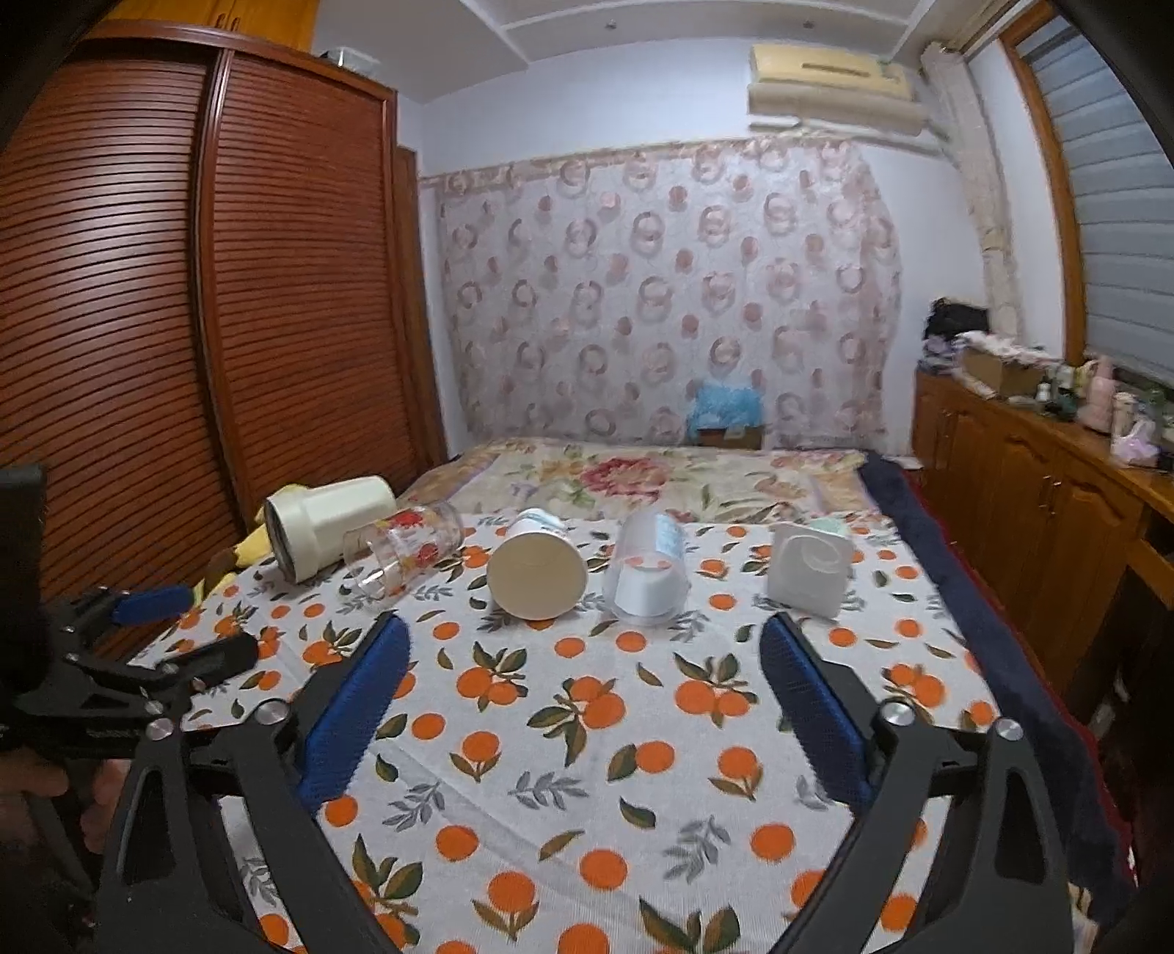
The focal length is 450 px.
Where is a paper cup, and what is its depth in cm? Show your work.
Location: (535, 569)
Edges: (501, 543), (580, 600)
Span in pixels = √((580 − 501)² + (600 − 543)²) = 97 px
True span ≈ 7.1 cm
Depth = focal length × true span / span in pixels = 450 × 7.1 / 97 = 32.9 cm
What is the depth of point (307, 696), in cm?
7.3
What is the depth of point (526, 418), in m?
2.37
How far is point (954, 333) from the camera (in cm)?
137.7
